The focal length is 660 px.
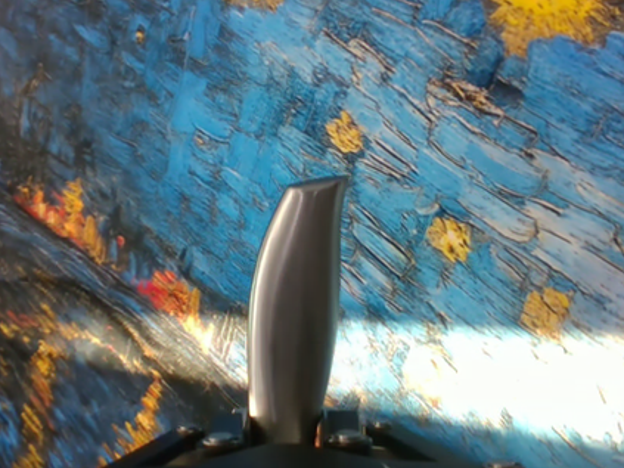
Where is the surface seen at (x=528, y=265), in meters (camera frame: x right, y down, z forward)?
(0.097, 0.014, 0.300)

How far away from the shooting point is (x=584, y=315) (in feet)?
0.932

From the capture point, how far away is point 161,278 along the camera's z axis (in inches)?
18.70

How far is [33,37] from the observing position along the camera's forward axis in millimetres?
539

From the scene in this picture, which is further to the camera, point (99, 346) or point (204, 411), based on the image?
point (99, 346)

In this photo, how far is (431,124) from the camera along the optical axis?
32.1 centimetres

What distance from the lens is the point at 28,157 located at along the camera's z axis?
57.3cm

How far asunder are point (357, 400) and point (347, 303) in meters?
0.056

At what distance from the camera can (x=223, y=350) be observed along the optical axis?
44.4 centimetres

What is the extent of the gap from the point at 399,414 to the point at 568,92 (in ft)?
0.599

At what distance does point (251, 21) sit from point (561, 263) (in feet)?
0.715

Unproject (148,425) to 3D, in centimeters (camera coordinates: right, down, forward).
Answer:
(-12.7, 14.9, 51.5)

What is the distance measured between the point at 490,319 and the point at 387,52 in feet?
0.454

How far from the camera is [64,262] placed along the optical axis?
560 mm

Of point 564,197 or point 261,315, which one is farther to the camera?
point 564,197

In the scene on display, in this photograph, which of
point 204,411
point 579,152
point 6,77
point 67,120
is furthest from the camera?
point 6,77

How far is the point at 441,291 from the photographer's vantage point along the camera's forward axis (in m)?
0.330

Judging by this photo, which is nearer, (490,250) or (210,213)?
(490,250)

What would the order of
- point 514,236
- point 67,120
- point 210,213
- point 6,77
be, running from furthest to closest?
point 6,77 > point 67,120 > point 210,213 > point 514,236

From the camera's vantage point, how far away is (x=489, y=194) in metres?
0.307

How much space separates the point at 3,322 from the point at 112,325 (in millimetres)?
190

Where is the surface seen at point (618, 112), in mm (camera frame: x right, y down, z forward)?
(121, -48, 267)

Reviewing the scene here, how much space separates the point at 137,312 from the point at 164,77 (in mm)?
176
